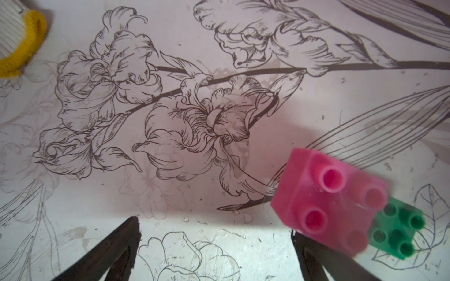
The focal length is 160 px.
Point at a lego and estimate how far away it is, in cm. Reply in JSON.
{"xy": [328, 185], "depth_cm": 5.8}
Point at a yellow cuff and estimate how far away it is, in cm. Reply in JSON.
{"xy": [33, 19], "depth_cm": 12.2}
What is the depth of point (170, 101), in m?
0.13
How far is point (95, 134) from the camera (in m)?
0.13
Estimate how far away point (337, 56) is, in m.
0.12
